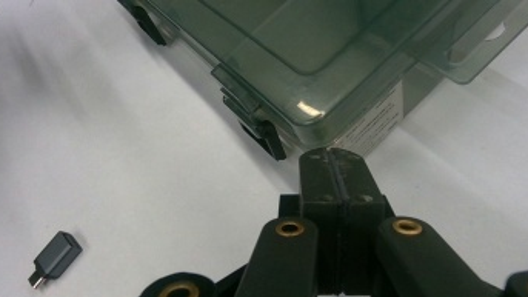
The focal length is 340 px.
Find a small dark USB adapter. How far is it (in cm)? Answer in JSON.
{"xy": [63, 250], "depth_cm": 15.6}
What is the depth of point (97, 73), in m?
0.212
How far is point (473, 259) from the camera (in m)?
0.112
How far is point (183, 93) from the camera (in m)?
0.182
